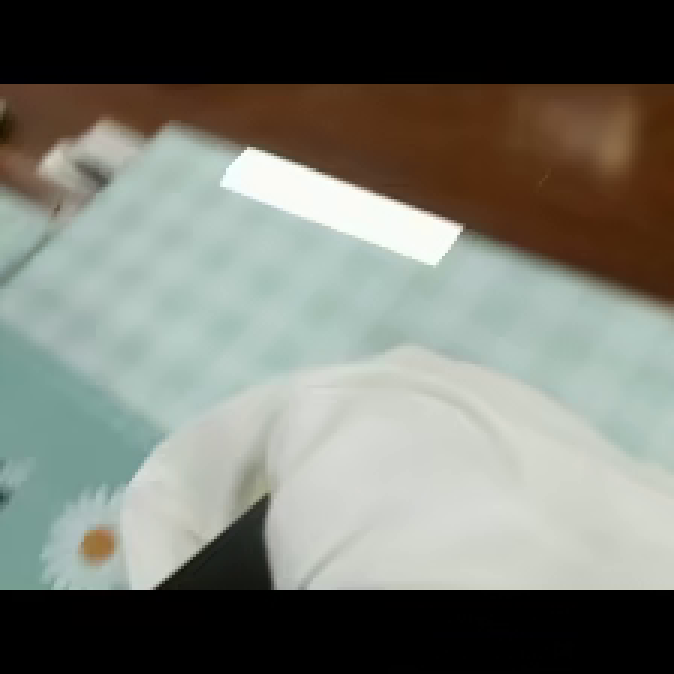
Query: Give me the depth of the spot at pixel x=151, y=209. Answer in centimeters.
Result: 89.6
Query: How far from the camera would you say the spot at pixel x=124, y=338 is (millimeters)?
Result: 805
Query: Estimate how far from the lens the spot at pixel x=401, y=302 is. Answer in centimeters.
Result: 72.2
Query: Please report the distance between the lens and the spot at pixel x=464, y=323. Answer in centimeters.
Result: 68.7
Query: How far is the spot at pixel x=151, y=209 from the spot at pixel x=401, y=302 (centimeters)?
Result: 37.1
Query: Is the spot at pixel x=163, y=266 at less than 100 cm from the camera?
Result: yep
